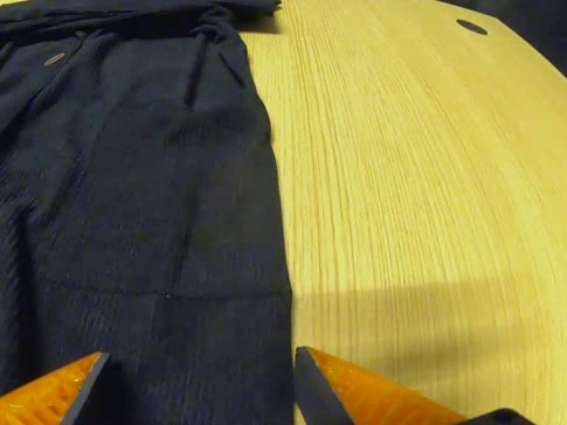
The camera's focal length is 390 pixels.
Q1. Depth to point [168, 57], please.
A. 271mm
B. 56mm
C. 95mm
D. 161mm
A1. A. 271mm

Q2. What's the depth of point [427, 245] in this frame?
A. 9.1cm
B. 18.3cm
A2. B. 18.3cm

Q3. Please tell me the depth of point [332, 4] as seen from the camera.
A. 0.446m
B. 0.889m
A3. A. 0.446m

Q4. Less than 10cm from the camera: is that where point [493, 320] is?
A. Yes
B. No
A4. B. No

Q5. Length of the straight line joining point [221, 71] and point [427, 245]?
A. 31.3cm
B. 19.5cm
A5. B. 19.5cm

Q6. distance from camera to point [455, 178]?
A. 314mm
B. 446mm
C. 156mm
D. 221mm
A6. D. 221mm

